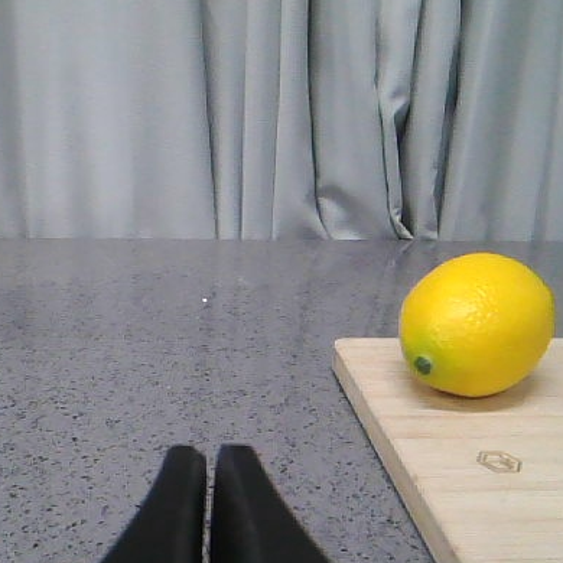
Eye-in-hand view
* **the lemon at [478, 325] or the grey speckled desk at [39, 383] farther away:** grey speckled desk
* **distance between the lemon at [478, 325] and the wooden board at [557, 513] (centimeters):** 9.0
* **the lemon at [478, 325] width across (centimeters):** 7.1
